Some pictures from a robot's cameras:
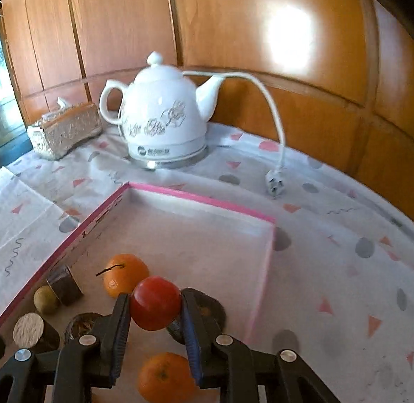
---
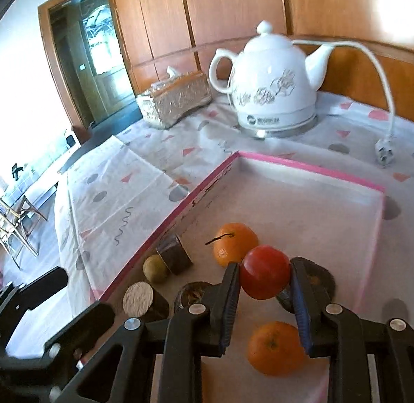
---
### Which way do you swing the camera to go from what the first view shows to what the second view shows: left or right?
left

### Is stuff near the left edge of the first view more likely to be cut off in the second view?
no

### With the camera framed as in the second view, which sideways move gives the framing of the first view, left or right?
right

